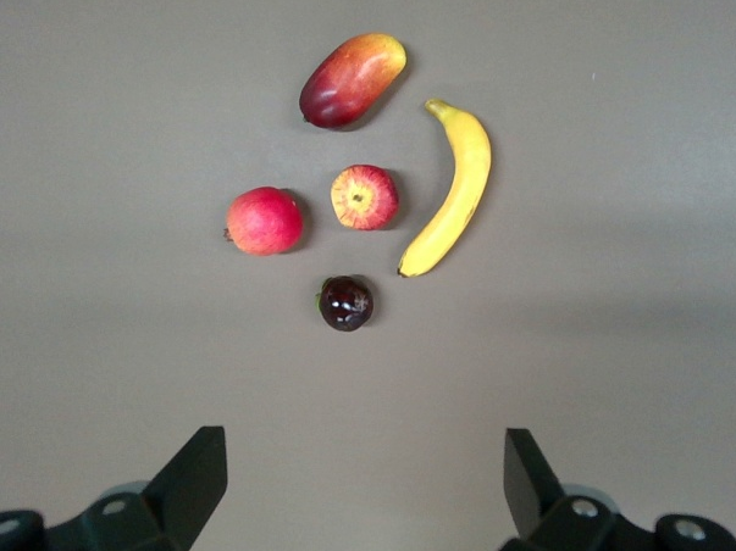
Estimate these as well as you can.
claw tip to the banana distance: 36.6 cm
jaw tips to the mango forward along the tool axis: 32.4 cm
distance from fingertips to the apple: 34.1 cm
required lateral move for the red fruit: Left
left or right from the gripper to the mango: Left
lateral correction for the plum: Left
forward TCP travel left to the plum: 34.8 cm
